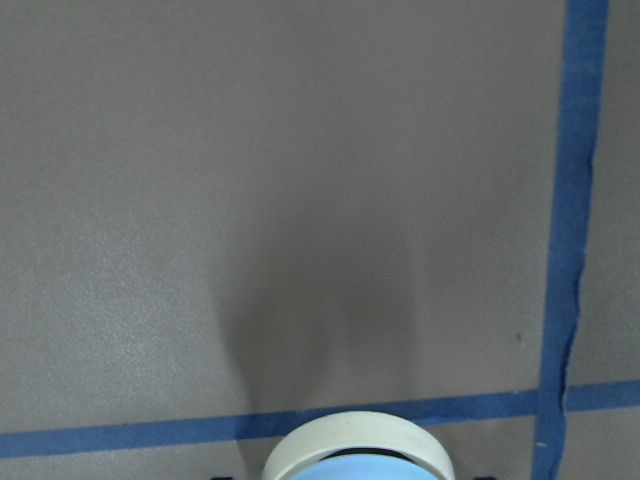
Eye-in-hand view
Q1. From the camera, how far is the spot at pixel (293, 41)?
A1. I'd say 11.6 centimetres.

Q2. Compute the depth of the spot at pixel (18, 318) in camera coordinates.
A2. It's about 14.5 centimetres away.

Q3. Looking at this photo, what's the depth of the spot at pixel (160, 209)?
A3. Roughly 13.4 centimetres.

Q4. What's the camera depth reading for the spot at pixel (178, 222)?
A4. Around 13.5 centimetres.

